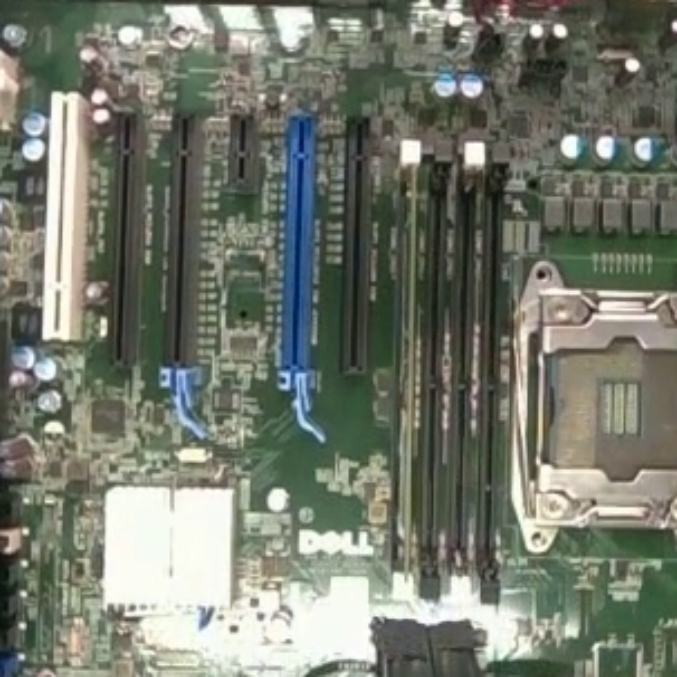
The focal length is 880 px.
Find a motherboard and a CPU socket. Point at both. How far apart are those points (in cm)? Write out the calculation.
Motherboard: pixel (425, 311), depth: about 31.5 cm
CPU socket: pixel (624, 445), depth: about 31.3 cm
Offset in the image plane: about 8.5 cm
Depth offset = 31.5 - 31.3 = 0.2 cm
Distance = sqrt(offset in the image plane^2 + depth offset^2) = sqrt(8.5^2 + 0.2^2) = 8.5 cm
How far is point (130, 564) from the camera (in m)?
0.304
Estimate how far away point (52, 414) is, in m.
0.315
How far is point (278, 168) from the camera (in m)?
0.318
